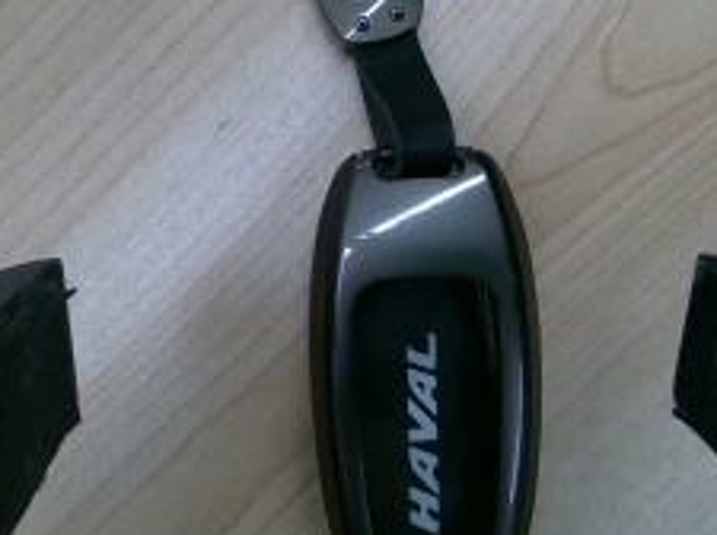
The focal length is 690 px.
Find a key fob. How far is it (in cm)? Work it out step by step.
Pixel: (428, 412)
Edges: (313, 388), (536, 388)
Span in the image = 536 − 313 = 223 px
Actual span ≈ 3.8 cm
Distance = focal length × actual span ÷ span in the image = 690 × 3.8 ÷ 223 = 11.8 cm
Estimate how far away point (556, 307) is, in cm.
13.6
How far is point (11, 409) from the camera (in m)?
0.08
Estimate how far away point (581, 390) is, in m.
0.14
